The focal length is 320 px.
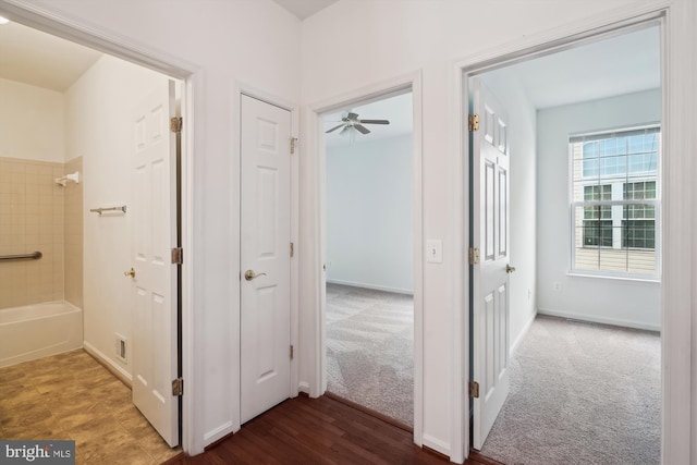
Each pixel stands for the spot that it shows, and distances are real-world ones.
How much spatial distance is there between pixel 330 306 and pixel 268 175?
10.9ft

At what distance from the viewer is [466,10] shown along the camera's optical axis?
5.51 feet

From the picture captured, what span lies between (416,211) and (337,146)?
209 inches

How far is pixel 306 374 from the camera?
94.4 inches

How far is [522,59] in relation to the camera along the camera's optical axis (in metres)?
1.59

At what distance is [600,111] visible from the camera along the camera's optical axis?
4.25 m

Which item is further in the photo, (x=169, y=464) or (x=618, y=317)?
(x=618, y=317)

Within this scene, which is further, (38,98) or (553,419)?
(38,98)

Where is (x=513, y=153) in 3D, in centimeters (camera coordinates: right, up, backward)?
(171, 82, -329)

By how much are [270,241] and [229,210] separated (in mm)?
380

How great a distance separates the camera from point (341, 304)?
522cm

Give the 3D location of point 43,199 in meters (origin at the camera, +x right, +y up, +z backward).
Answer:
(-3.43, 0.37, -3.56)

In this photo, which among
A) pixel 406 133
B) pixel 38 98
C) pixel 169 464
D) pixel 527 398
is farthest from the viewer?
pixel 406 133

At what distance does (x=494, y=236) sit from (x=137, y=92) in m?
2.81

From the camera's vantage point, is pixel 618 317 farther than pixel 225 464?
Yes

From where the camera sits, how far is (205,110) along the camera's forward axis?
180 cm

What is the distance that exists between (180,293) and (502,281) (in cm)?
210

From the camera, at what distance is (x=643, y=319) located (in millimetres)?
3977

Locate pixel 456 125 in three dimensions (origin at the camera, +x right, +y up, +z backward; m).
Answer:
(0.58, 0.57, -1.71)

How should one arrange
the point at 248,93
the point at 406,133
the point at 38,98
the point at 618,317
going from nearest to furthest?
the point at 248,93 → the point at 38,98 → the point at 618,317 → the point at 406,133

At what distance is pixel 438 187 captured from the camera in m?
1.79

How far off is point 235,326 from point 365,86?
1731 mm

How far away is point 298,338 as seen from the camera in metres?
2.41
